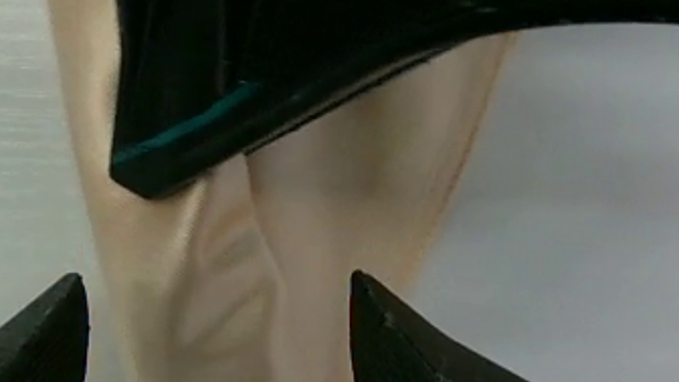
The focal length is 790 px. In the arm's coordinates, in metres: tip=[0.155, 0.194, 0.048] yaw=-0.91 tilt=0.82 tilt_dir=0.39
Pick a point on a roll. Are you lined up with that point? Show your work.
Roll: pixel (229, 362)
Spot straight below the gripper: (197, 278)
Gap right in the image ≈ 0.009 m
Gap up in the image ≈ -0.020 m
Image right, in the arm's axes = (cos(yaw), sin(yaw)) = (cos(-0.91), sin(-0.91)) = (0.614, -0.790)
Image up, in the arm's axes = (-sin(yaw), cos(yaw)) = (0.790, 0.614)
Move = gap right × image right + gap up × image up = 0.009 × (0.614, -0.790) + (-0.020) × (0.790, 0.614) = (-0.010, -0.019) m
New position = tip + move = (0.155, 0.194) + (-0.010, -0.019) = (0.145, 0.175) m
Length of the move = √((-0.010)² + (-0.019)²) = 0.021 m
Lined up (within 0.02 m)? 0.021 ≥ 0.02, so no
